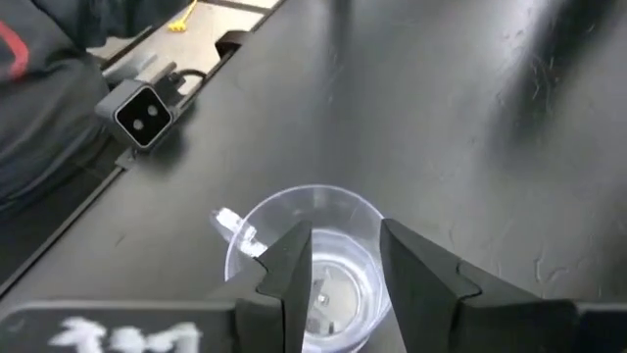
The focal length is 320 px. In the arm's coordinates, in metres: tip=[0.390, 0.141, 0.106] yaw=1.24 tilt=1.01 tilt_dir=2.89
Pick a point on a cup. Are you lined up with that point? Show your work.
Cup: at (349, 299)
Where the gripper would land if lowered straight down: (353, 310)
Gap right in the picture ≈ -0.002 m
Gap up in the picture ≈ 0.007 m
Picture right, in the arm's axes = (cos(yaw), sin(yaw)) = (cos(1.24), sin(1.24)) = (0.325, 0.946)
Picture up, in the arm's axes = (-sin(yaw), cos(yaw)) = (-0.946, 0.325)
Move = gap right × picture right + gap up × picture up = -0.002 × (0.325, 0.946) + 0.007 × (-0.946, 0.325) = (-0.007, 0.000) m
Target = tip + move = (0.390, 0.141) + (-0.007, 0.000) = (0.383, 0.141) m
Length of the move = √((-0.007)² + 0.000²) = 0.007 m
Lined up (within 0.02 m)? 0.007 < 0.02, so yes
